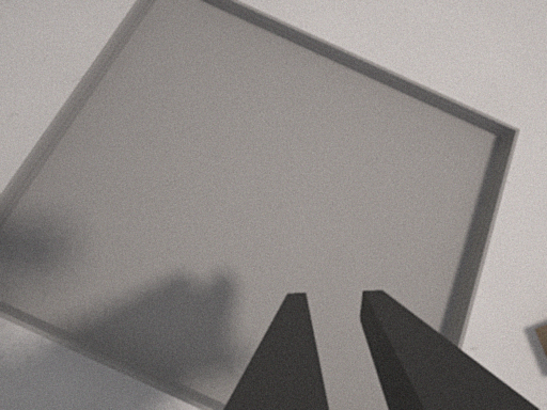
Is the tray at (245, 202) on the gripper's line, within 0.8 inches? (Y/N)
N
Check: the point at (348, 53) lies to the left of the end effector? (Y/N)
N
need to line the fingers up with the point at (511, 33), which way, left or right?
right
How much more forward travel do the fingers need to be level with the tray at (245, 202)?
It's 9.5 centimeters.
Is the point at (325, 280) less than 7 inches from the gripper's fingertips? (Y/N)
Y
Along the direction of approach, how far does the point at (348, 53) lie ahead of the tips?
Around 14.8 centimeters forward.
